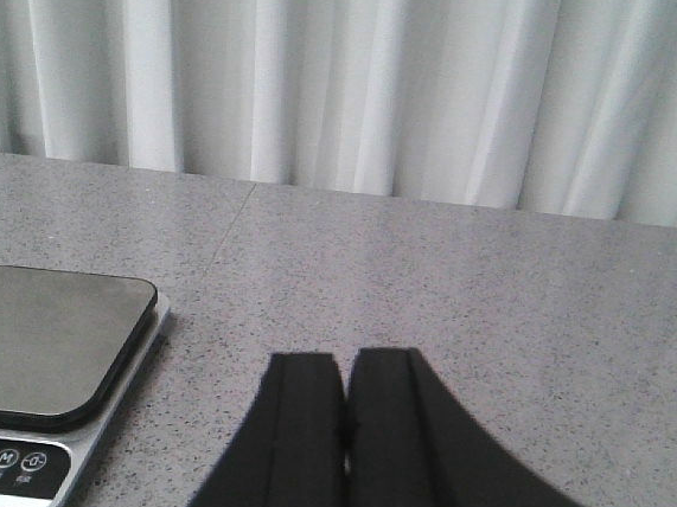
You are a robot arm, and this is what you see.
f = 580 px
1. how far away is the surface at [110, 367] from the camera in this shot
[A] 60.6 cm
[B] 35.2 cm
[B] 35.2 cm
2. quick q: the surface at [551, 156] farther from cam than the surface at [512, 305]?
[A] Yes
[B] No
[A] Yes
3. Hey, which is nearer the camera, the surface at [637, 8] or the surface at [540, 186]?
[A] the surface at [637, 8]
[B] the surface at [540, 186]
[A] the surface at [637, 8]
4. Along the viewing direction, how far away is the surface at [306, 148]?
[A] 42.2 cm
[B] 73.3 cm
[C] 24.3 cm
[D] 14.0 cm
[B] 73.3 cm
5. Given 40 cm, is the surface at [614, 39] nearer the camera than that?
[A] No
[B] Yes
[A] No
